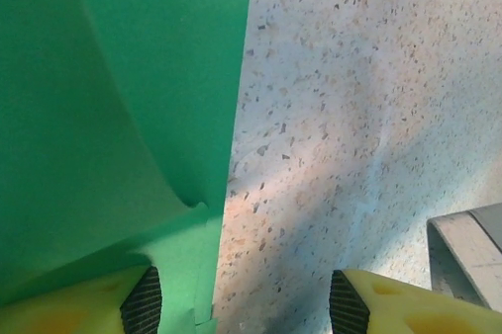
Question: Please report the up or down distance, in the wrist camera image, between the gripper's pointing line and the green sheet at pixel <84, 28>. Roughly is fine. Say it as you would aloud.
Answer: sixty-one millimetres up

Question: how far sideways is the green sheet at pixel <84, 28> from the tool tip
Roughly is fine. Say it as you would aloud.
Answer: twenty-eight millimetres to the left

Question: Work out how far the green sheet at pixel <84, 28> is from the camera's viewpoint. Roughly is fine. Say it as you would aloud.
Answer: sixty-six millimetres

